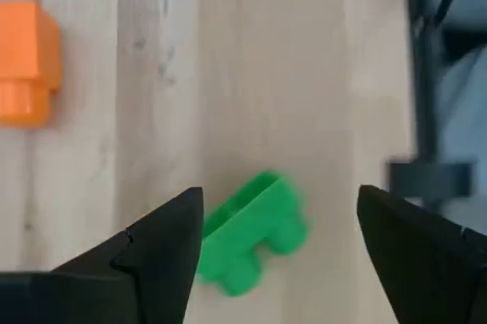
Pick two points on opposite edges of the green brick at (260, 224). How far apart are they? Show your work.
True size ~ 6.4 cm
Edge pixels: (197, 281), (297, 193)
Apparent size = sqrt((297 - 197)**2 + (281 - 193)**2) = 133 px
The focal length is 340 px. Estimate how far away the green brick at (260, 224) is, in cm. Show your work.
Depth = focal length * true size / apparent size = 340 * 6.4 / 133 = 16.4 cm
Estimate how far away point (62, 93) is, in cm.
18.7
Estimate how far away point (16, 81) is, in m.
0.157
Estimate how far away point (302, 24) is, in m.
0.213
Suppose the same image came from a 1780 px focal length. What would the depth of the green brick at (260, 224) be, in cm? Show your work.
Depth = focal length * true size / apparent size = 1780 * 6.4 / 133 = 85.7 cm
